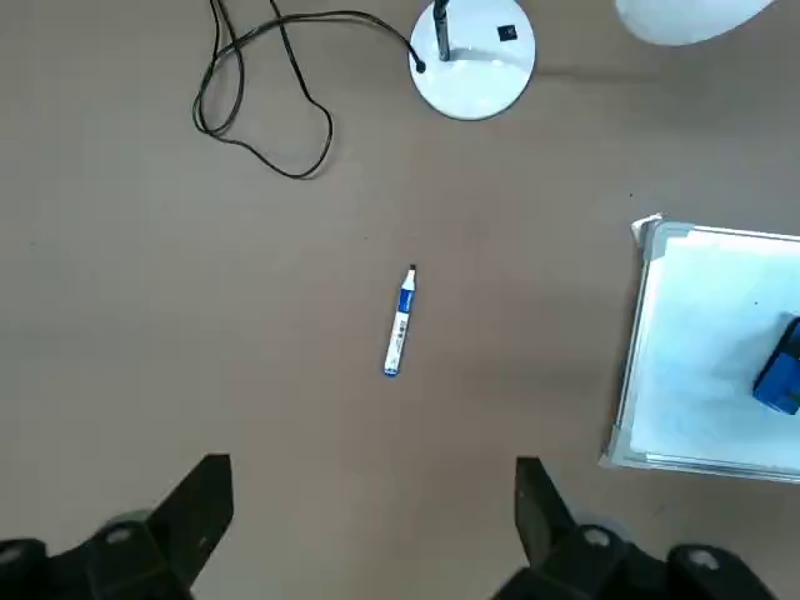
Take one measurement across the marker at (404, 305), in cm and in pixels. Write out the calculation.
True size ≈ 13.6 cm
Endpoints: (389, 375), (413, 264)
Size in pixels = √((413 − 389)² + (375 − 264)²) = 114 px
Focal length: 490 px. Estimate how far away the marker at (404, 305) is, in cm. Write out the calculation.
Distance from the camera = focal length × true size ÷ size in pixels = 490 × 13.6 ÷ 114 = 58.5 cm
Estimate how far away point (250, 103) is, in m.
0.562
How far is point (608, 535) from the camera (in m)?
0.095
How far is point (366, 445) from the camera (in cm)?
60.7
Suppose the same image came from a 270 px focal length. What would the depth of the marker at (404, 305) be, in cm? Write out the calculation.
Distance from the camera = focal length × true size ÷ size in pixels = 270 × 13.6 ÷ 114 = 32.2 cm
